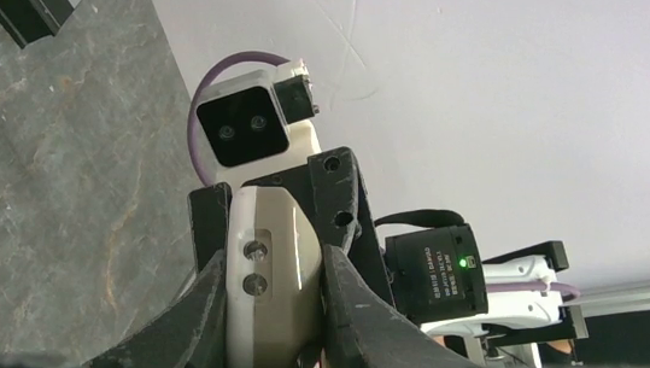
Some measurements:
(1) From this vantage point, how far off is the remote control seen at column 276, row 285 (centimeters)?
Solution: about 11.0 cm
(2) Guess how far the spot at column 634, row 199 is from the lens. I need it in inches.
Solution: about 31.0 in
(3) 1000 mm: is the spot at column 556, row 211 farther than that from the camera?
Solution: nope
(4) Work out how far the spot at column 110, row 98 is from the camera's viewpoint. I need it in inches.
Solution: about 22.0 in
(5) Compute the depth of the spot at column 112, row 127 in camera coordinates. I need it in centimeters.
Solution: about 55.0 cm
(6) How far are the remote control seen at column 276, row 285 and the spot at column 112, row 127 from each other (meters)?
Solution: about 0.499 m
